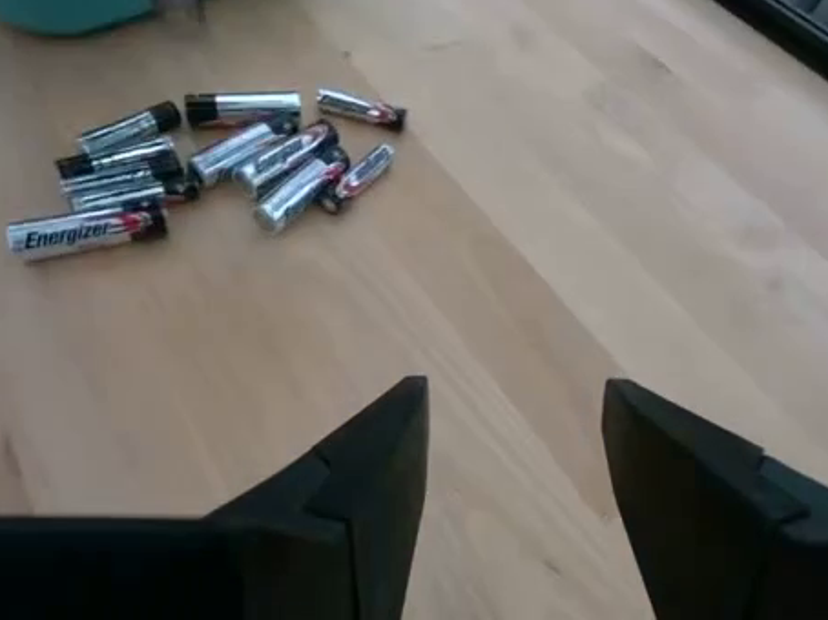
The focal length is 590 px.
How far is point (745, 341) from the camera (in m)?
0.252
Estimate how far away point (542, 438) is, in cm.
20.7
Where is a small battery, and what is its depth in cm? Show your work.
Location: (216, 110)
Endpoints: (187, 111), (300, 108)
Apparent size = sqrt((300 - 187)**2 + (111 - 108)**2) = 113 px
Real size ~ 4.8 cm
Distance from the camera = focal length * real size / apparent size = 590 * 4.8 / 113 = 25.1 cm
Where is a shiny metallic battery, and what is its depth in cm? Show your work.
Location: (212, 165)
Endpoints: (190, 178), (291, 120)
Apparent size = sqrt((291 - 190)**2 + (178 - 120)**2) = 116 px
Real size ~ 5.1 cm
Distance from the camera = focal length * real size / apparent size = 590 * 5.1 / 116 = 25.9 cm
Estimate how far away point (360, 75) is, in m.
0.310
